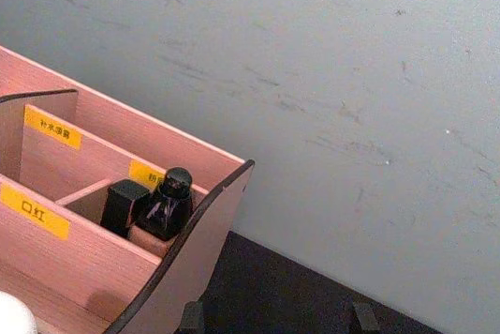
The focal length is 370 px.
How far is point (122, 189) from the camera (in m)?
0.223
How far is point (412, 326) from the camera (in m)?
0.416
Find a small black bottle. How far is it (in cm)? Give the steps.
Pixel: (164, 217)
Edge pixels: (154, 235), (189, 173)
Apparent span = √((189 − 154)² + (235 − 173)²) = 71 px
True span ≈ 4.3 cm
Depth = focal length × true span / apparent span = 370 × 4.3 / 71 = 22.4 cm
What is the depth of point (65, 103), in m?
0.304
